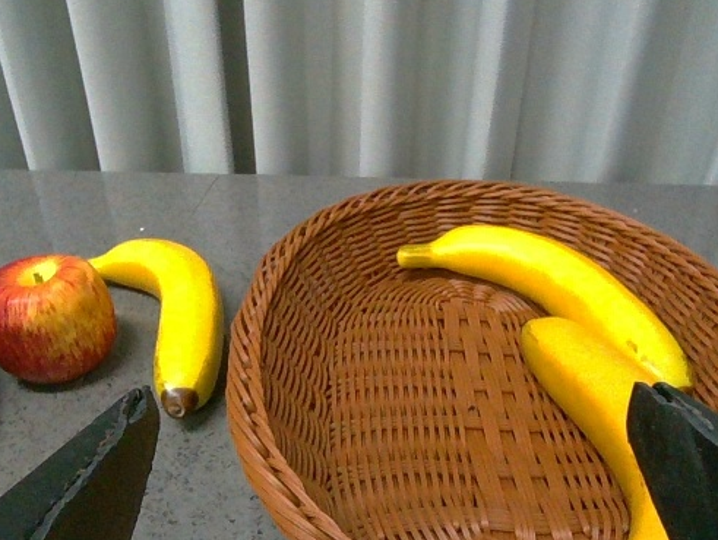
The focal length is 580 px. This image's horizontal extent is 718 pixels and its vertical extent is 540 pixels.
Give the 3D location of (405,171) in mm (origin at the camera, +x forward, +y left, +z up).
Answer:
(660, -52, 110)

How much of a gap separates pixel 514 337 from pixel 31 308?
0.278 meters

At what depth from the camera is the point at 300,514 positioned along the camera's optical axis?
0.615 feet

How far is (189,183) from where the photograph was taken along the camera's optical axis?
600mm

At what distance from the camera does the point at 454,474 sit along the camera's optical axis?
0.890 ft

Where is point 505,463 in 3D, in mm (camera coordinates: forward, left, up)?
(279, -69, -91)

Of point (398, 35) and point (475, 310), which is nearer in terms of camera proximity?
point (475, 310)

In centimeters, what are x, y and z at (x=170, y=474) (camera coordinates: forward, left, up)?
(27.8, 9.2, -10.0)

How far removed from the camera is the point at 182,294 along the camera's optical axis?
350mm

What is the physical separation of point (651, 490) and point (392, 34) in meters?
0.539

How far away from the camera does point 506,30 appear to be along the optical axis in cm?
56.5

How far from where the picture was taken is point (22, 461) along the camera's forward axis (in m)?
0.281

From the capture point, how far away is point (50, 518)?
2.60 inches

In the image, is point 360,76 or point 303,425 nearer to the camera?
point 303,425

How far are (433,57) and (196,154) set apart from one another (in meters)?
0.273

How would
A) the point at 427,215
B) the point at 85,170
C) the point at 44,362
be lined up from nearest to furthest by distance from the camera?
the point at 44,362 → the point at 427,215 → the point at 85,170

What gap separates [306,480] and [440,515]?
2.38 inches

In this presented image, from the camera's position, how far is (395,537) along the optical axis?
0.794 feet

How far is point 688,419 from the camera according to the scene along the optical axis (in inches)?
3.50

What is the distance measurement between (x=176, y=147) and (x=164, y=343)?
0.403 meters

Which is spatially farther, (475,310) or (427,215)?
(427,215)

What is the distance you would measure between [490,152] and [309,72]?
0.212 m

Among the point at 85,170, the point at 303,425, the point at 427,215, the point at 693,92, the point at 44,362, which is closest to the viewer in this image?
the point at 303,425
